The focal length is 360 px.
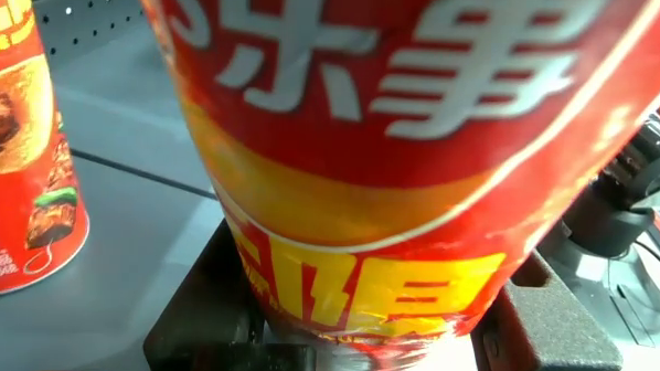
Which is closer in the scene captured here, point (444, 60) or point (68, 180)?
point (444, 60)

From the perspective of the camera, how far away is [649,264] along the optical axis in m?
0.458

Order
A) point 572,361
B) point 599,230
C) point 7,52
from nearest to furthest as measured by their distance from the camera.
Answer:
point 572,361, point 7,52, point 599,230

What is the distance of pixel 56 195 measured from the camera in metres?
0.154

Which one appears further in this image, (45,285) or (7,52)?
(45,285)

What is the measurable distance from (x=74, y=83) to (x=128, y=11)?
0.129m

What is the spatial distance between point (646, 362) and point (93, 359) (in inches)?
18.02

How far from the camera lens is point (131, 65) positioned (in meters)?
0.336

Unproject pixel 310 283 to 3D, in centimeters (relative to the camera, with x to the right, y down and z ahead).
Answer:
(-0.3, 1.7, 6.3)

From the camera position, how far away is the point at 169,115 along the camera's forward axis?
293mm

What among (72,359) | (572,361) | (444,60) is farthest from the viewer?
(72,359)

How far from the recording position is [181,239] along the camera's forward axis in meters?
0.206

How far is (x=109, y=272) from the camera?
180mm

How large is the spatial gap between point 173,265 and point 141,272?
1.5 centimetres

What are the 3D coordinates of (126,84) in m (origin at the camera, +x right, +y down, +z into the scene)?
(-0.175, -0.087, 0.311)

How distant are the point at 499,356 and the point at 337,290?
0.141 feet

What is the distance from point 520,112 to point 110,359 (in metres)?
0.178

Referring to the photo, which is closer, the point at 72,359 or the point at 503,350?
the point at 503,350

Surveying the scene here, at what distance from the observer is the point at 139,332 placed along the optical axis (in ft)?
0.527

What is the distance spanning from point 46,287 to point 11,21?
0.381 feet

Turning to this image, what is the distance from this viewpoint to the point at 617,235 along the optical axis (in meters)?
0.417

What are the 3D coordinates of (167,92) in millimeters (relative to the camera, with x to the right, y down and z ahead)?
(-142, -82, 317)

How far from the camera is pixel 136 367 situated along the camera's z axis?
15.1 centimetres
